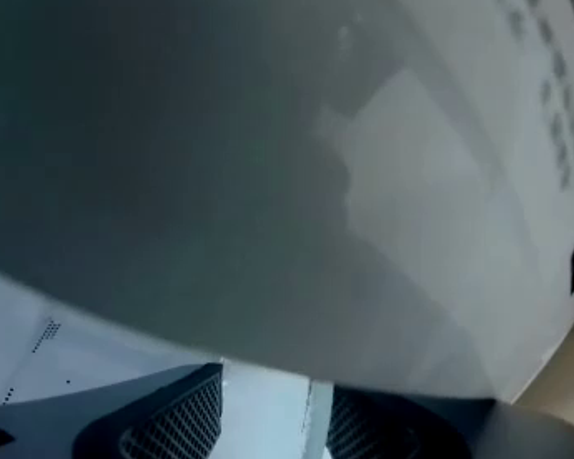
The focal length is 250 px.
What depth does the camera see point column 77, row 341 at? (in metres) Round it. Estimated at 0.22 m.
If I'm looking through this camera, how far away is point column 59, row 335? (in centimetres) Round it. It's about 22 cm away.
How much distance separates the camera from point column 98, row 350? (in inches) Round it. I'd say 9 in.
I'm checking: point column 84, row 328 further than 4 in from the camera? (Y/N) Y
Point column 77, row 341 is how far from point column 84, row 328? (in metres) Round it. Around 0.02 m.
